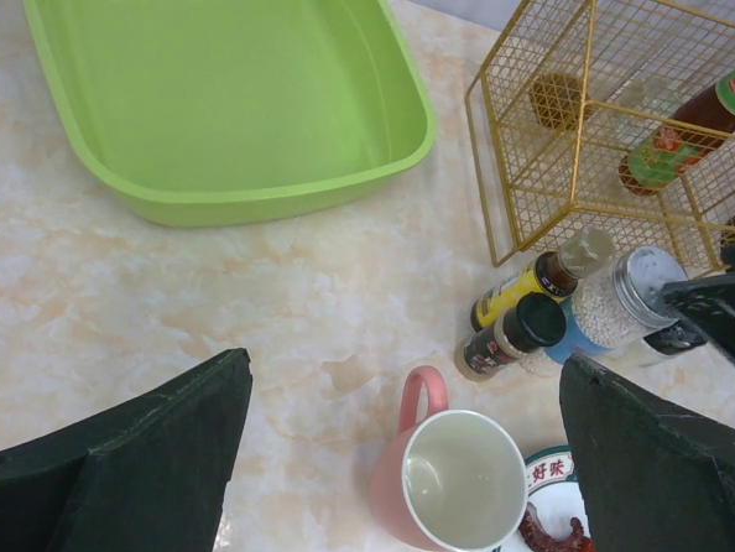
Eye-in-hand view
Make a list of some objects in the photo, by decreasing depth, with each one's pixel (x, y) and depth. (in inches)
1. green plastic tray: [198, 113]; 18.1 in
2. yellow label bottle: [556, 275]; 15.2 in
3. spice jar black lid: [537, 321]; 14.7 in

